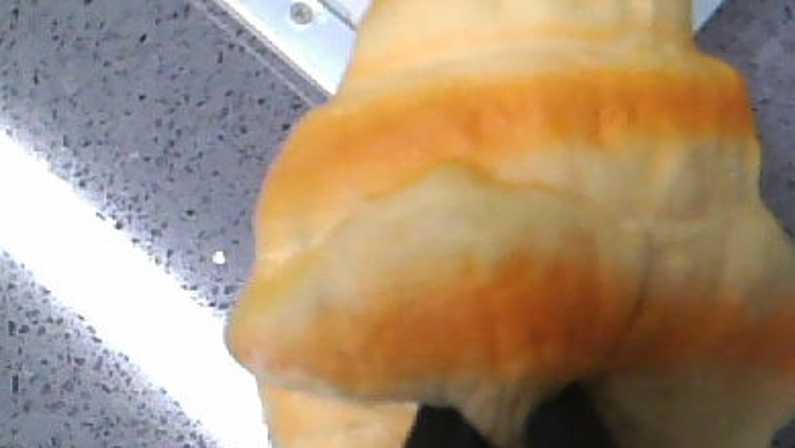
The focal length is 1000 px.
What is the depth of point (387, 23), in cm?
12.7
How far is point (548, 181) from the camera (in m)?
0.11
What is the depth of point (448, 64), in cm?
12.1
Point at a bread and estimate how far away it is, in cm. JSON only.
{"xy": [516, 211], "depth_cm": 10.9}
